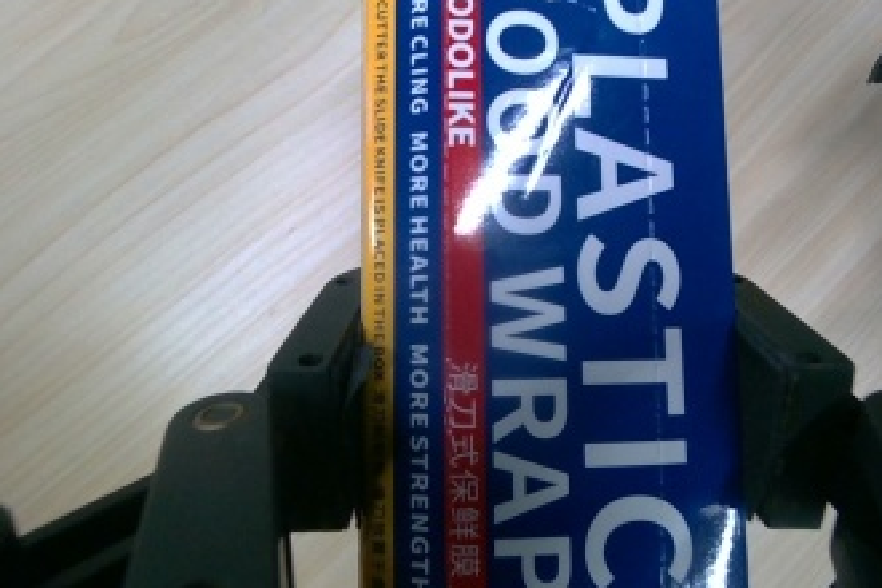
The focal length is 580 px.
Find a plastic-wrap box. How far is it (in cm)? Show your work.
Position in the image: (546, 298)
Edge pixels: (364, 269), (730, 269)
Size in pixels = 730 - 364 = 366 px
Physical size ~ 5.2 cm
Depth = focal length * physical size / size in pixels = 580 * 5.2 / 366 = 8.2 cm
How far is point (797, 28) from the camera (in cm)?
30.7
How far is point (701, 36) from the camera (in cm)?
8.6
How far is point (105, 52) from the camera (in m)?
0.24
